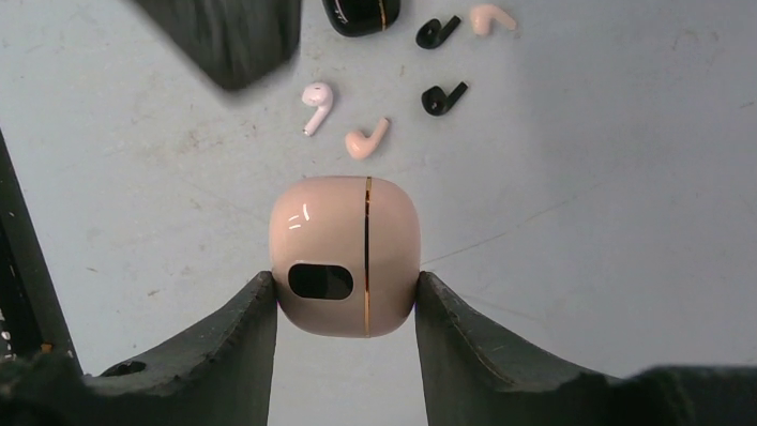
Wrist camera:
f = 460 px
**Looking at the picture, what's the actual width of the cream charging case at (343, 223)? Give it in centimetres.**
about 4.2 cm

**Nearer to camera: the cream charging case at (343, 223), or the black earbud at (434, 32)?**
the cream charging case

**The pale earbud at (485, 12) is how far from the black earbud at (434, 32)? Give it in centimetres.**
about 3.6 cm

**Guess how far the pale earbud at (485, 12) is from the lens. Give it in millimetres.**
about 279 mm

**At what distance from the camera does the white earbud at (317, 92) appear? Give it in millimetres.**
about 271 mm

